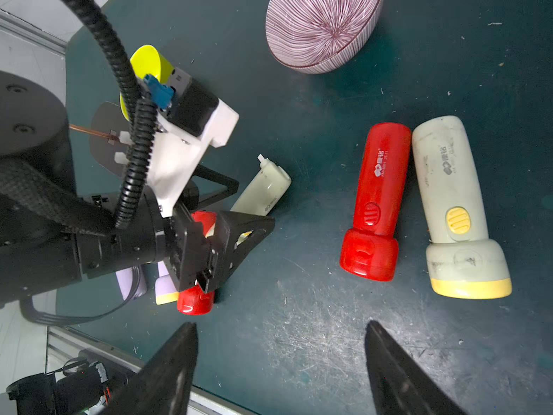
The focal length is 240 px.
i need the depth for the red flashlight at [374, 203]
193 mm
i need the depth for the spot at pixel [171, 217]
190 mm
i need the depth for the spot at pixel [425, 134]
183 mm
